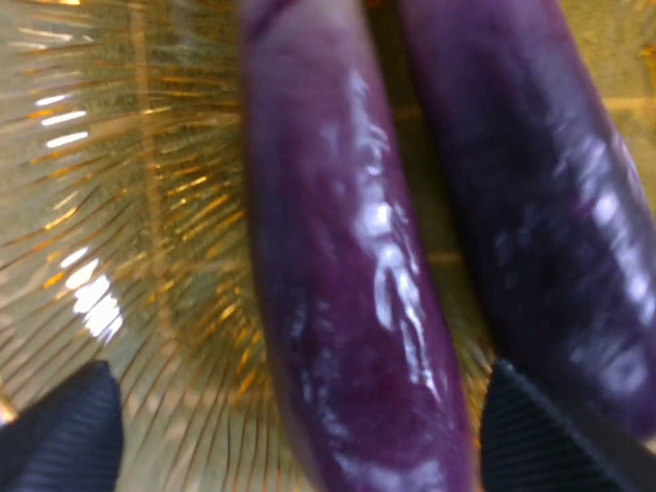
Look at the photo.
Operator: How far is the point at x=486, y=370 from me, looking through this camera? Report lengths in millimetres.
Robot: 179
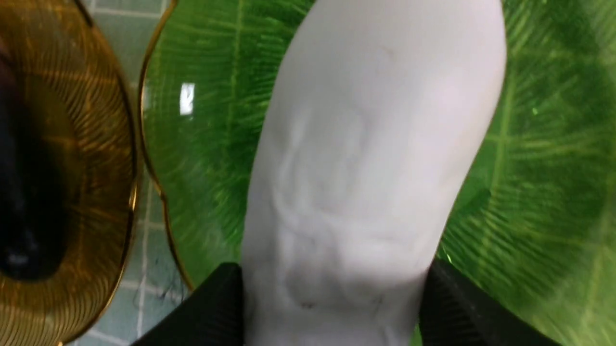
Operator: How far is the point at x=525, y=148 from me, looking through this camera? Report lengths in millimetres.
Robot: 204
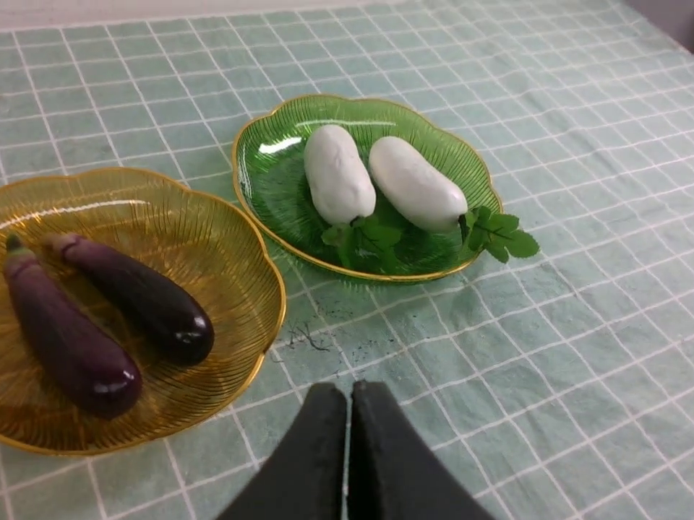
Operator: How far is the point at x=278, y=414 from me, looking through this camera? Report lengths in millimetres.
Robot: 456
